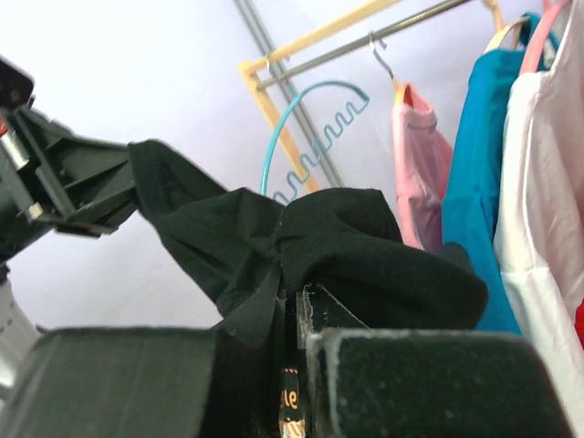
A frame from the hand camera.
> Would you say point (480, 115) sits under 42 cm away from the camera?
Yes.
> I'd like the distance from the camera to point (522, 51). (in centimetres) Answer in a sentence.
Looking through the camera, point (522, 51) is about 29.9 cm away.
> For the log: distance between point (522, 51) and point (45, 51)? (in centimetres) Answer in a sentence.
Measured point to point, point (522, 51) and point (45, 51) are 78.2 cm apart.
